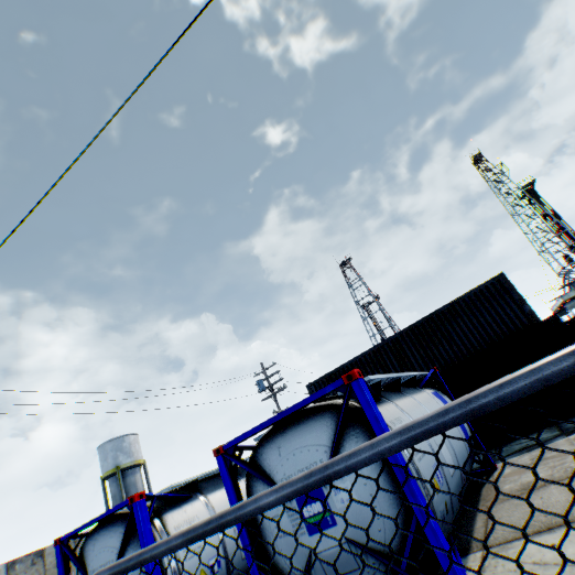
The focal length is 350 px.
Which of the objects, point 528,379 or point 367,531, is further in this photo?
point 367,531

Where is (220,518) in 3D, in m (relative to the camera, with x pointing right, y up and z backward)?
(-0.26, -0.92, -1.38)

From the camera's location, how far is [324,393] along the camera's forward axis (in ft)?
17.0

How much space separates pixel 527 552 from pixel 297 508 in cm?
316

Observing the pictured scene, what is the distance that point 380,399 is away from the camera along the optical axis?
6.32 metres

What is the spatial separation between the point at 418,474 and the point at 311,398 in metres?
1.77

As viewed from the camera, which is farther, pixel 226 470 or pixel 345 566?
pixel 226 470

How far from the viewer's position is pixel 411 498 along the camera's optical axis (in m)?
4.30

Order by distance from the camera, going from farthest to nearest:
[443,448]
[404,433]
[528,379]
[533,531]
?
[443,448]
[533,531]
[404,433]
[528,379]

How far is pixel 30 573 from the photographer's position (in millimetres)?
13750

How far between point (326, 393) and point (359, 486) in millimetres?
1280

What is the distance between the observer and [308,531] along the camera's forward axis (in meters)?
4.90

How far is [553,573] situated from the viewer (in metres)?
3.96

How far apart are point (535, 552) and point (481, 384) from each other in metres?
9.12

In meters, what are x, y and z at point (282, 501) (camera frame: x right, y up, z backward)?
(-0.02, -0.79, -1.27)

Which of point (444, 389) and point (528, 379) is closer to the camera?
point (528, 379)

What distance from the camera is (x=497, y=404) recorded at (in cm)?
98

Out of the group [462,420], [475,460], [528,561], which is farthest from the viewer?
[475,460]

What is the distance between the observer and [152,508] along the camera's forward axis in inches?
275

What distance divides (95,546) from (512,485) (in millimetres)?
8956

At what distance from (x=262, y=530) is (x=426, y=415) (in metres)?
5.59

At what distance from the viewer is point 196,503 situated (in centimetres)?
795

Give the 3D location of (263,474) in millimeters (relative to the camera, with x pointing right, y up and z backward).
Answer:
(-368, -2980, -5534)
